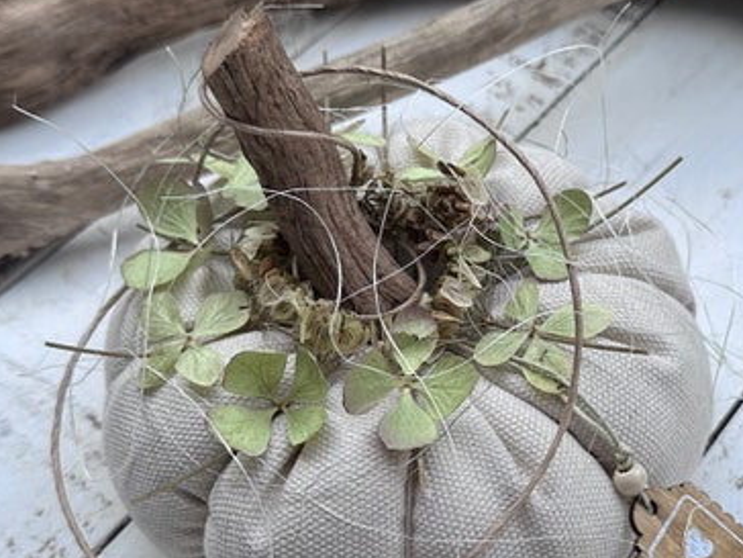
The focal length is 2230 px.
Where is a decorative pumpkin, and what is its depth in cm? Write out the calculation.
Pixel: (407, 399)
Edge pixels: (105, 436), (705, 358)
Size in pixels = sqrt((705 - 105)^2 + (436 - 358)^2) = 605 px
True size ≈ 13.5 cm
Depth = focal length * true size / size in pixels = 2230 * 13.5 / 605 = 49.8 cm
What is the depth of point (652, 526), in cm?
50.0
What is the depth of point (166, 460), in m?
0.500
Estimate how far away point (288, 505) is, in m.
0.485
